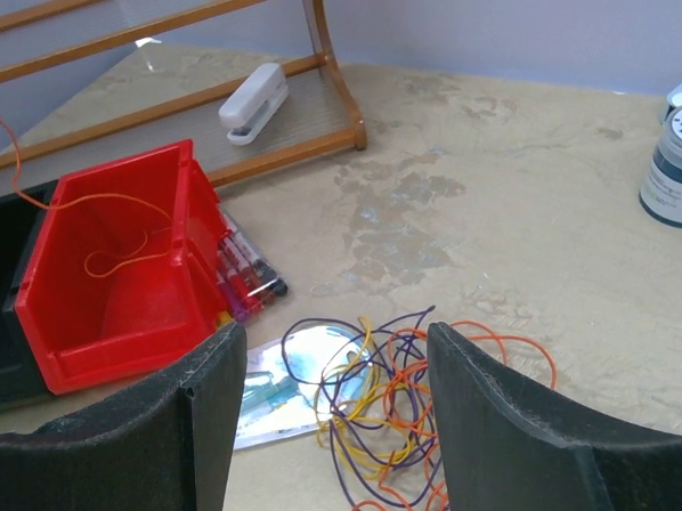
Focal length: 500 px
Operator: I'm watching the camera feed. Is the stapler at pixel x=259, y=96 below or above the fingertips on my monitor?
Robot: above
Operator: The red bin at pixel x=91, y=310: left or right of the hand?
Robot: left
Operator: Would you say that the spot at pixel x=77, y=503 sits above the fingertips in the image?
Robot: no
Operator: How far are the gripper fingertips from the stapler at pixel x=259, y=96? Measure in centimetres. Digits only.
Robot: 42.8
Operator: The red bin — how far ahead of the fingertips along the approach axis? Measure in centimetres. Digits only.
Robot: 14.8
